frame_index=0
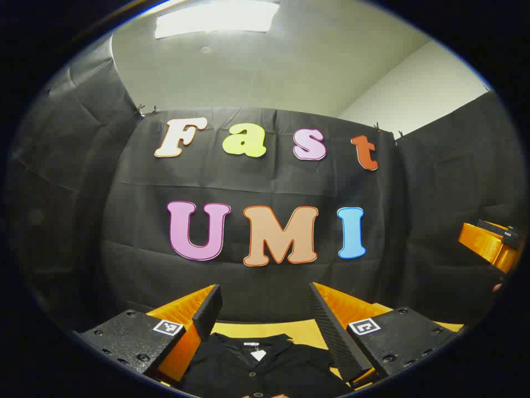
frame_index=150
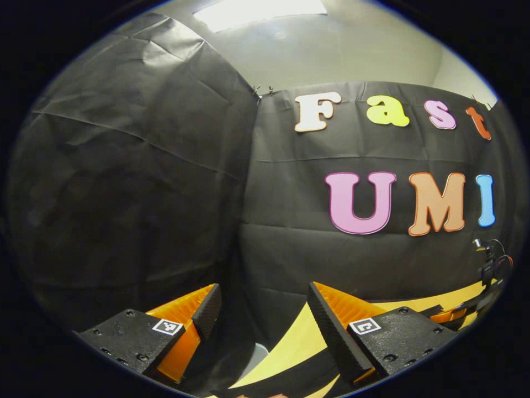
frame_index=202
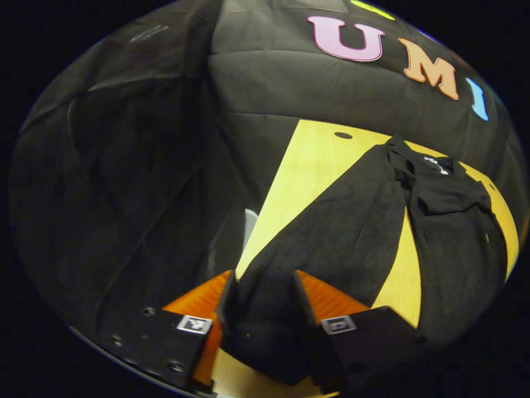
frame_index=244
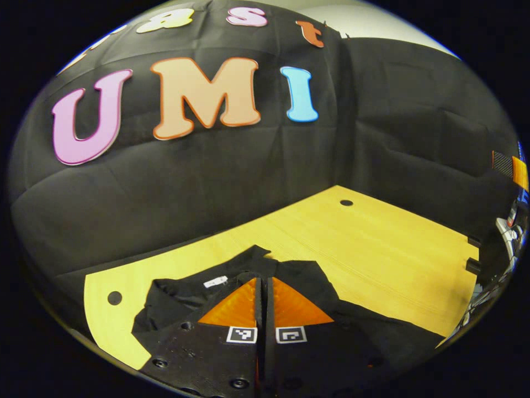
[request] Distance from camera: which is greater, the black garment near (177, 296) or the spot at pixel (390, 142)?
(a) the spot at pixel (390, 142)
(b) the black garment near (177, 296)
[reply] a
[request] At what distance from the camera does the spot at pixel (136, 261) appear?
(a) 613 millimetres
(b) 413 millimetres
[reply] b
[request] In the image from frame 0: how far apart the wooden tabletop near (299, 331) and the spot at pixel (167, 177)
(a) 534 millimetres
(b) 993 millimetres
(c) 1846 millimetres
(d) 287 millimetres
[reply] b
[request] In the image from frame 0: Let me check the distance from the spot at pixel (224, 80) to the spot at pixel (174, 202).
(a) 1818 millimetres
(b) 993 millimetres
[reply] a
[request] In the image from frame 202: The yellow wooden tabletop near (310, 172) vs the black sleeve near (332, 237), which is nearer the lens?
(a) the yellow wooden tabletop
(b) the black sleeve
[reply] b
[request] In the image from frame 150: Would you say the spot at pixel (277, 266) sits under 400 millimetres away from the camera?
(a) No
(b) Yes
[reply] a
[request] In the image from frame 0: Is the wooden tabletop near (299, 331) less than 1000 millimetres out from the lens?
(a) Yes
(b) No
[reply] a
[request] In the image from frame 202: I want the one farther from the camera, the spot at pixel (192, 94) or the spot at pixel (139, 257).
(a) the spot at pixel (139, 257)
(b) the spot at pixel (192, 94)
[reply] b
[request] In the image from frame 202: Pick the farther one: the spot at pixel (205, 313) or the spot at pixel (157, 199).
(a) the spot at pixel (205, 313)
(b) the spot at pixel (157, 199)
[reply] b
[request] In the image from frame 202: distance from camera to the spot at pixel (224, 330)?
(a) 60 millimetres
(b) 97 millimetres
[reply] a
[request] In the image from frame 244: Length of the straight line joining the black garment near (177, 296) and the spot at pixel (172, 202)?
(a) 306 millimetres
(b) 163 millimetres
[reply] a
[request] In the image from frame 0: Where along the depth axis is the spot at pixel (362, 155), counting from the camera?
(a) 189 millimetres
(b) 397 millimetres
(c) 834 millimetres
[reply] c
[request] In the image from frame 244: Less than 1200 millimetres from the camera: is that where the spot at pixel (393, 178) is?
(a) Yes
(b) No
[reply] a
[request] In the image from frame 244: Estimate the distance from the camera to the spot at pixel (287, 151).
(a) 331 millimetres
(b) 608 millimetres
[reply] b
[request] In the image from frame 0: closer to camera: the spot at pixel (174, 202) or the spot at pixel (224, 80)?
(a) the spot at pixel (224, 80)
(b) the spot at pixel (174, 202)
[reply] b
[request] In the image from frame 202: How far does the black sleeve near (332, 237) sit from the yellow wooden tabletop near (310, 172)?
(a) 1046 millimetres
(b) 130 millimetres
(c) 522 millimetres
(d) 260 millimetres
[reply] b
